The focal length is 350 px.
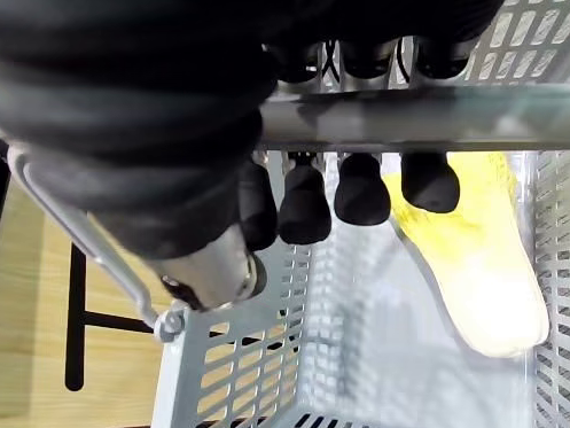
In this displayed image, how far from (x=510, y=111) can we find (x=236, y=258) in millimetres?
79

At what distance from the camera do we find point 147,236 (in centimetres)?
6.7

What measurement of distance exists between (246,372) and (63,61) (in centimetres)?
25.6

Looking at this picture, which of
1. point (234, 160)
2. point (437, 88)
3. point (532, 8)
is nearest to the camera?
point (234, 160)

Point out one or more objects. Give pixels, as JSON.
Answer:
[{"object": "vegetable", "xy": [479, 282]}]

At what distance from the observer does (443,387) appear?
0.306m

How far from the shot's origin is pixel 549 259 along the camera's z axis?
0.867ft

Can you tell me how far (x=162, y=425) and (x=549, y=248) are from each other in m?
0.298

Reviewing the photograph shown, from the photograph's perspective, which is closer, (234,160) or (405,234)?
(234,160)

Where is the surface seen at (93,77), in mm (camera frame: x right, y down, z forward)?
(-25, -18, 46)

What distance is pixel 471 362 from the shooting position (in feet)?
0.987

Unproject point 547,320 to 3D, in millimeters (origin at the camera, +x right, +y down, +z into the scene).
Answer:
(198, 81, 255)

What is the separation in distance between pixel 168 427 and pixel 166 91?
0.205 metres

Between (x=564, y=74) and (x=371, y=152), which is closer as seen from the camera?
(x=371, y=152)

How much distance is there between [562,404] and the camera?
23.8cm

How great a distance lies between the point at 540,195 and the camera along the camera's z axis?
0.911 feet

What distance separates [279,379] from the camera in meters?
0.312

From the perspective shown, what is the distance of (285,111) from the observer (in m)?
0.100
